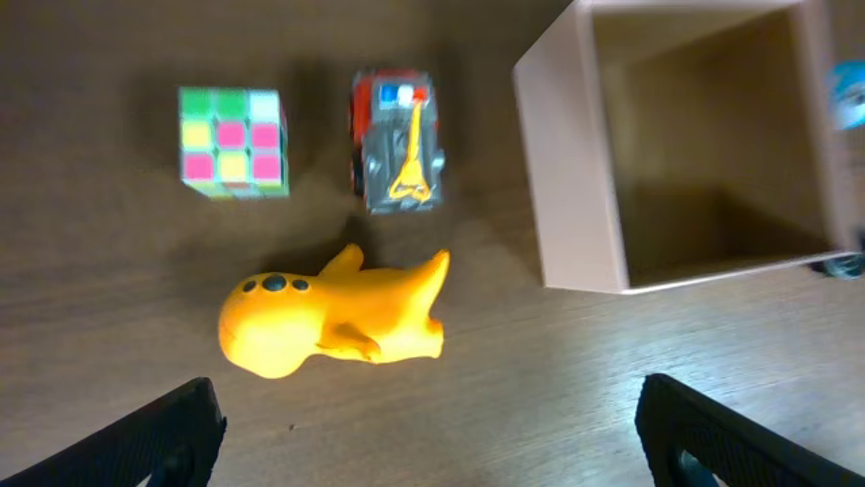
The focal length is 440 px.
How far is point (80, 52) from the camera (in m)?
0.299
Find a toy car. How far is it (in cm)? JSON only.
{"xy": [396, 160], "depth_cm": 26.7}
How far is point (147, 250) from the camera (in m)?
0.301
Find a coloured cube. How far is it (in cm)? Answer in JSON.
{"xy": [233, 140], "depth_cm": 26.3}
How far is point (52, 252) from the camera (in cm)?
28.9
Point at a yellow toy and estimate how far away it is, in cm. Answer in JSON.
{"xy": [331, 318], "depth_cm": 26.2}
